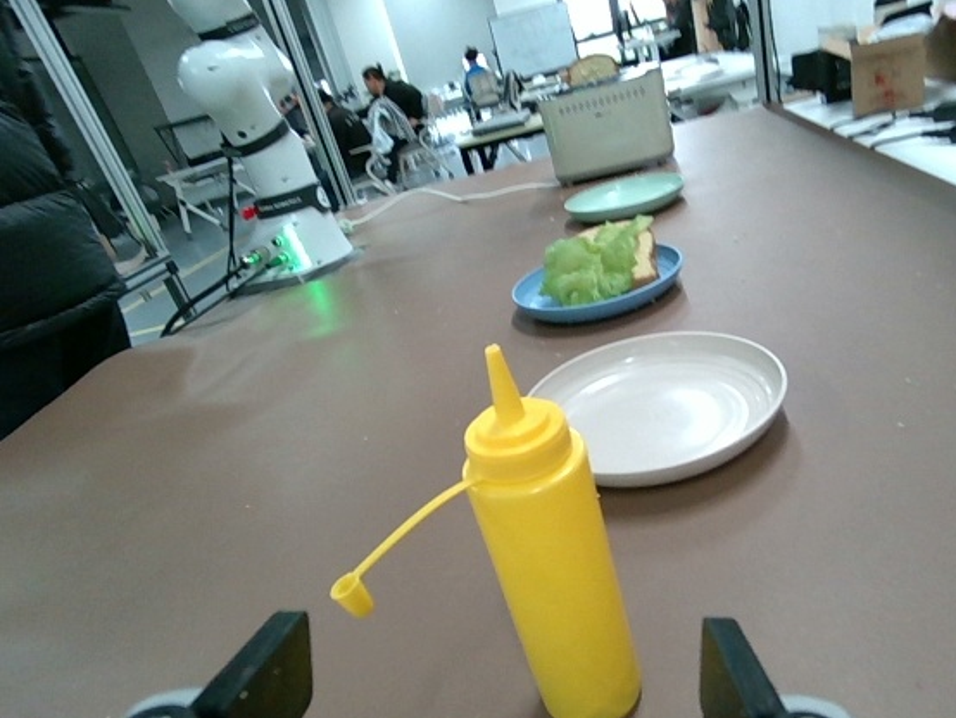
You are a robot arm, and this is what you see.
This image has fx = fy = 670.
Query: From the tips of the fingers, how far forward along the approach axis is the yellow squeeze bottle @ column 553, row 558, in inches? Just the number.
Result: 3.1
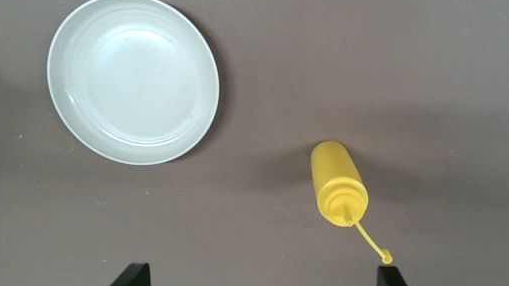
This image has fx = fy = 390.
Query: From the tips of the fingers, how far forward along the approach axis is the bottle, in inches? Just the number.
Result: 7.6
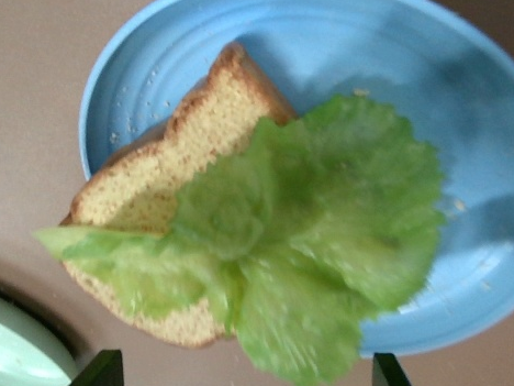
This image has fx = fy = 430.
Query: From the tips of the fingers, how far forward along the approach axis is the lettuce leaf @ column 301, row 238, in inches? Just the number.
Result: 0.3
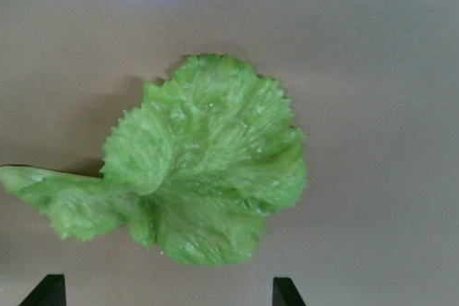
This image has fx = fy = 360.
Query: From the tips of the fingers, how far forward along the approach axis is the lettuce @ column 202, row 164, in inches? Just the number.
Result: 1.3
